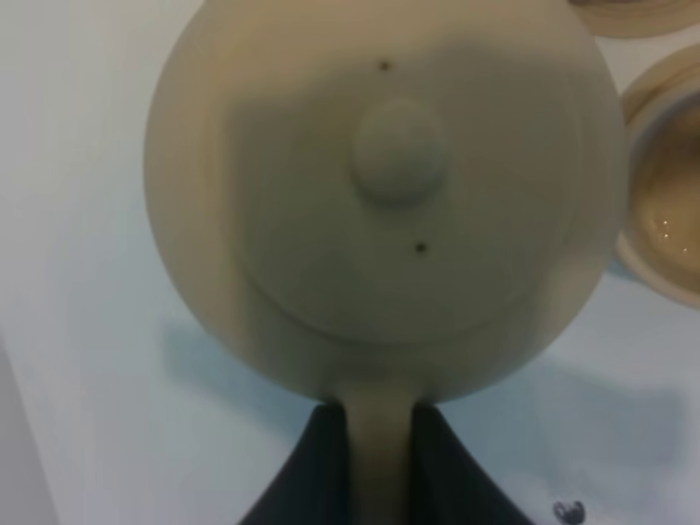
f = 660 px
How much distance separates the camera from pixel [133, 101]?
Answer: 10.8 in.
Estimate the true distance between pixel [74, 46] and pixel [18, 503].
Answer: 8.6 in.
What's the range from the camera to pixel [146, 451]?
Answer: 12.2 in.
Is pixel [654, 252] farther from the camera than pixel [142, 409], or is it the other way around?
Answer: Pixel [142, 409].
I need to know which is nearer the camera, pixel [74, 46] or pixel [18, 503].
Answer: Pixel [74, 46].
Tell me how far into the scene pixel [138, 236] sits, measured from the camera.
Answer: 11.5 in.
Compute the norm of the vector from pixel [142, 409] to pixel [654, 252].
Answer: 9.0 in.
